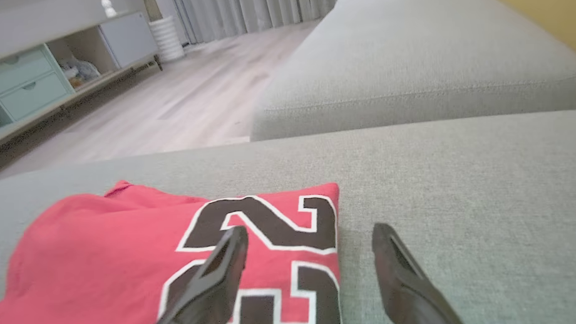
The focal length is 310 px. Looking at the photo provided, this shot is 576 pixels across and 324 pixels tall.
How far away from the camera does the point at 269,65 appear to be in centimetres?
219.1

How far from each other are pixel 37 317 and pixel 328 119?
43.3 centimetres

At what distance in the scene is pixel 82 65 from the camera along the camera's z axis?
235.8 cm

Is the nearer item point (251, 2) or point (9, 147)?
point (9, 147)

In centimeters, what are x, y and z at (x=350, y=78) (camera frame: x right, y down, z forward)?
(10.4, -13.5, 52.7)

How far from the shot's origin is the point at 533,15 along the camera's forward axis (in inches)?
27.27

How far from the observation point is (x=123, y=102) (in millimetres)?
2267

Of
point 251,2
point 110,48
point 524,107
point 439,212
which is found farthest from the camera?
point 251,2

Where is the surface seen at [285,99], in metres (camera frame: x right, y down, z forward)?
(-0.003, -0.103, 0.547)

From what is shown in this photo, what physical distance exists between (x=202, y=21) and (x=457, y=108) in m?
3.693

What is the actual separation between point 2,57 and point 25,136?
1.984 feet

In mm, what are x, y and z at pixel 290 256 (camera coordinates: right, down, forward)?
(1, 41, 131)

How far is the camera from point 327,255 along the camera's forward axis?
5.31 inches

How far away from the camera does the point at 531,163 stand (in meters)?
0.204

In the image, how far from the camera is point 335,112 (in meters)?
0.504

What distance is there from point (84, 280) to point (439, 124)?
12.20 inches

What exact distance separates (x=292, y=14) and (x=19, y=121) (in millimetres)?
2549

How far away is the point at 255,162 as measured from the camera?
303 mm

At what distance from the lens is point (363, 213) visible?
19.4 cm

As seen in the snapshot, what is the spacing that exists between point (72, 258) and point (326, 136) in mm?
241

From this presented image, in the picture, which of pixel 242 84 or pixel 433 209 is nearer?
pixel 433 209

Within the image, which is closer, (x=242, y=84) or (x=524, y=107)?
(x=524, y=107)

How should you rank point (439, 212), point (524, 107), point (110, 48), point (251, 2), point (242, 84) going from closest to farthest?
1. point (439, 212)
2. point (524, 107)
3. point (242, 84)
4. point (110, 48)
5. point (251, 2)
